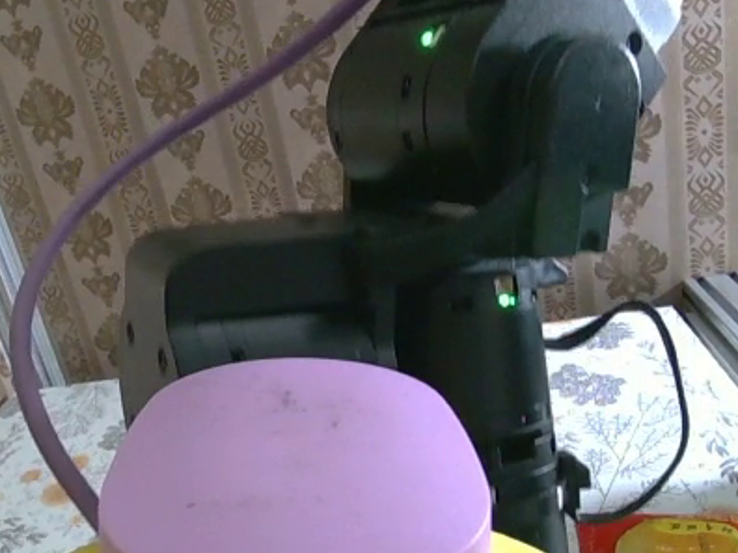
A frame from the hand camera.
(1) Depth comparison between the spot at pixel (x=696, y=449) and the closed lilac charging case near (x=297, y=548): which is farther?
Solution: I think the spot at pixel (x=696, y=449).
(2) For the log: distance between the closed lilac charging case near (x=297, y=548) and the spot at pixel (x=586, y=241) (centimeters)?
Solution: Roughly 15.5 cm in a straight line.
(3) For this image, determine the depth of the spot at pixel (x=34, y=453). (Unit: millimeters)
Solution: It's roughly 648 mm from the lens.
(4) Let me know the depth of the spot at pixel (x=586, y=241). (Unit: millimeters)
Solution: Looks like 198 mm.
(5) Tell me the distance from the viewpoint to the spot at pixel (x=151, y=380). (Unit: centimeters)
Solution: 17.5 cm from the camera.
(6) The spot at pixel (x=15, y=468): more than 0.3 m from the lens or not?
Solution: Yes.
